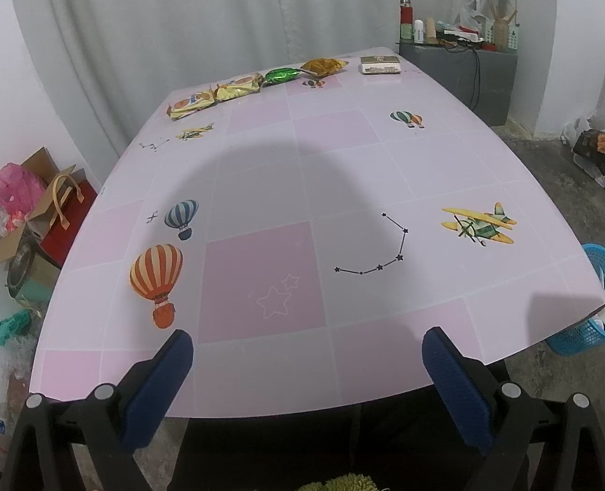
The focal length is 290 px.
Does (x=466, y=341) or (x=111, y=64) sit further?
(x=111, y=64)

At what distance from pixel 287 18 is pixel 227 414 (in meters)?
1.184

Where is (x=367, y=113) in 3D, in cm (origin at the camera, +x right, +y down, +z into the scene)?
(9.0, -18.5, 36.8)

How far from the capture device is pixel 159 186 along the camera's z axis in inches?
13.31

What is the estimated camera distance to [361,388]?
0.158 m

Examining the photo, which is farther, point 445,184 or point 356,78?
point 356,78

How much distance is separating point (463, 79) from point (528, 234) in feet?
3.535

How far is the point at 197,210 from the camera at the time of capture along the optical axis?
28.9 cm

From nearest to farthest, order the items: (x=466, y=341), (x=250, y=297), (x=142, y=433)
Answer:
(x=142, y=433), (x=466, y=341), (x=250, y=297)

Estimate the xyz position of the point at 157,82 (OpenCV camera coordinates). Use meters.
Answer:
(-0.612, -0.690, 0.968)

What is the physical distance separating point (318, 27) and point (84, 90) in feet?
3.404

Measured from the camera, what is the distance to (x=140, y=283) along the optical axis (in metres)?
0.237

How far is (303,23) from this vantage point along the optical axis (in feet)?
2.824

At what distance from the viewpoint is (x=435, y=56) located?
0.837 m

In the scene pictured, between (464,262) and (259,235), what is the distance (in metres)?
0.172

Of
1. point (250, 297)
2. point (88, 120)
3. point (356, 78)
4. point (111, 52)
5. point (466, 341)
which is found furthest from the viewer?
point (88, 120)

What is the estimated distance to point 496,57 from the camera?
816 mm

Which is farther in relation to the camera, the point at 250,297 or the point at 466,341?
the point at 250,297

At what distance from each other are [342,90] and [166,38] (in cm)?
90.9

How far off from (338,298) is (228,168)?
216 millimetres

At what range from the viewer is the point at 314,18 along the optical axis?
0.841 m

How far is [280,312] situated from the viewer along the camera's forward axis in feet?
0.657

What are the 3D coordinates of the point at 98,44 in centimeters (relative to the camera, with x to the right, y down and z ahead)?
(-85.1, -84.5, 75.3)
